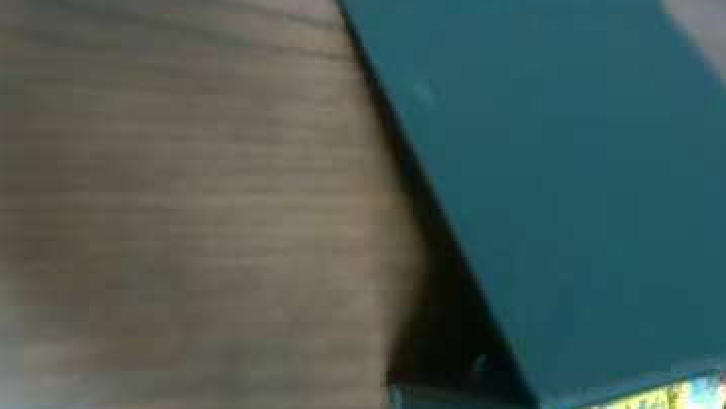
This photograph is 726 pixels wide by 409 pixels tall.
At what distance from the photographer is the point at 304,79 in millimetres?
257

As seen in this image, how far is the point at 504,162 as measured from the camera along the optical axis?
24.6cm

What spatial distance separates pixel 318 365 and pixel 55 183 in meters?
0.114

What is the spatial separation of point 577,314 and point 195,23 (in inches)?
6.50

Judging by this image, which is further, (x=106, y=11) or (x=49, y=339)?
(x=106, y=11)

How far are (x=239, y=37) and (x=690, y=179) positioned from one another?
193 millimetres

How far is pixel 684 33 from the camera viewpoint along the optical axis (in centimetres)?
36.6

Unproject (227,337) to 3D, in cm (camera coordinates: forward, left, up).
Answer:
(22.8, 4.8, -4.7)

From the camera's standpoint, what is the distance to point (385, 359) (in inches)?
10.23

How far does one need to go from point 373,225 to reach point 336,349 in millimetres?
51

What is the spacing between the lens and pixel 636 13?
36.0 centimetres

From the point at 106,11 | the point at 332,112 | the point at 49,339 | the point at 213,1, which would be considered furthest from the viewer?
the point at 332,112

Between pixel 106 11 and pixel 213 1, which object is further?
pixel 213 1

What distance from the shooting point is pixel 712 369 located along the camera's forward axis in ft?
0.744

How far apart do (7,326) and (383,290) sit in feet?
0.452

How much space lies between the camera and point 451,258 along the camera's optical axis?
0.282 metres

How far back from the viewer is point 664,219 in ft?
0.862

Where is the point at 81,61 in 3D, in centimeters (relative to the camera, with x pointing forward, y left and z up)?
(21.4, 9.5, 4.8)

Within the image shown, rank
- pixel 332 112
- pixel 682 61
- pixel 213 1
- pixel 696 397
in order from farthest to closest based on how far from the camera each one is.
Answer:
1. pixel 682 61
2. pixel 696 397
3. pixel 332 112
4. pixel 213 1

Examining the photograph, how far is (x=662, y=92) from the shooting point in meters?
0.321

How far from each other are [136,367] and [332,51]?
142 millimetres

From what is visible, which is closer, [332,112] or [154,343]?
[154,343]

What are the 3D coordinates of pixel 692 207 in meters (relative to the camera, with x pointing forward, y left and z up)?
(0.275, -0.129, -0.001)
